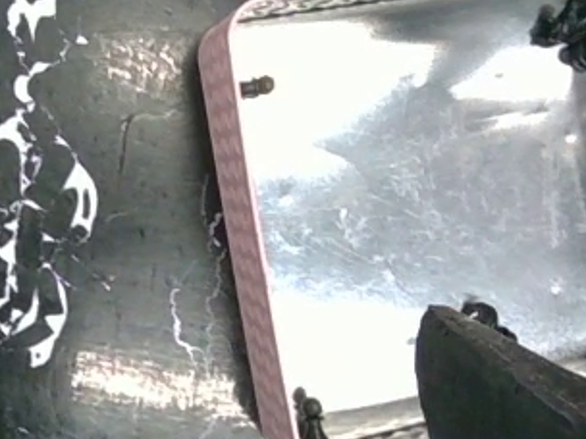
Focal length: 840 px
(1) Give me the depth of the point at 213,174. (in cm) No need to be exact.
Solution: 32 cm.
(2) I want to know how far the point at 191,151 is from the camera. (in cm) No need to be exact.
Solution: 32 cm.
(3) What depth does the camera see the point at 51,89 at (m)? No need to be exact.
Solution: 0.30 m.
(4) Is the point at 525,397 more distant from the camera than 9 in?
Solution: No.
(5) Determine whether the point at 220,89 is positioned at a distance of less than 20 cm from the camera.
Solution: No.
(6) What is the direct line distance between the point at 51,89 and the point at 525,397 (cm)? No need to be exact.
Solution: 24 cm.
